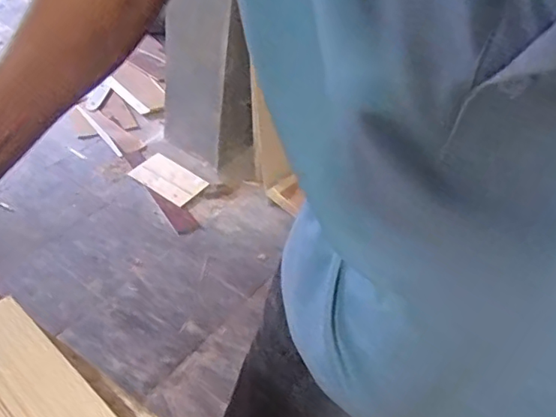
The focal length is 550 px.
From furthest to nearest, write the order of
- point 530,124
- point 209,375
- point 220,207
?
point 220,207
point 209,375
point 530,124

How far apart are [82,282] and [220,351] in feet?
1.374

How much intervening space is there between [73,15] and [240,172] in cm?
144.8

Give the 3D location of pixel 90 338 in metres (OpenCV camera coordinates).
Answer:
(-0.494, 0.343, 1.386)

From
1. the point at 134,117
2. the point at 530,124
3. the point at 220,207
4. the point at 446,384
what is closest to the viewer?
the point at 530,124

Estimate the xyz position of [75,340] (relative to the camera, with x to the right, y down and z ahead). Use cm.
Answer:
(-52.5, 34.4, 136.1)

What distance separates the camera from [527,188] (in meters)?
0.238

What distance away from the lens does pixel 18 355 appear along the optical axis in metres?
0.419

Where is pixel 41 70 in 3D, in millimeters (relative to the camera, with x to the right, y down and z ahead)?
(-181, -107, 404)

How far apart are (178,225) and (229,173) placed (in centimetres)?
32.6

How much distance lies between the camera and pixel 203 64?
198.3cm

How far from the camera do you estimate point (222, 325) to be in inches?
54.48

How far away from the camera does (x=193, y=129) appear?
1.962m

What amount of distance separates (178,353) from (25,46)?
1.090 metres

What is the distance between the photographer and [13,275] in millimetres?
1293

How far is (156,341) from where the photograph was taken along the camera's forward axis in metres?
1.372

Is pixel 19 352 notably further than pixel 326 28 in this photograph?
Yes

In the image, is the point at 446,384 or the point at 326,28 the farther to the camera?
the point at 446,384

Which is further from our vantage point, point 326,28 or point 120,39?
point 120,39

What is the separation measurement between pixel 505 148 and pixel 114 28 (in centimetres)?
31.3

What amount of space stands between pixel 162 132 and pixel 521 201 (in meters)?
1.834

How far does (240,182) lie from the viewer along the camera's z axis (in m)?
1.830

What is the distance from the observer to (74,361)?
43.4 centimetres
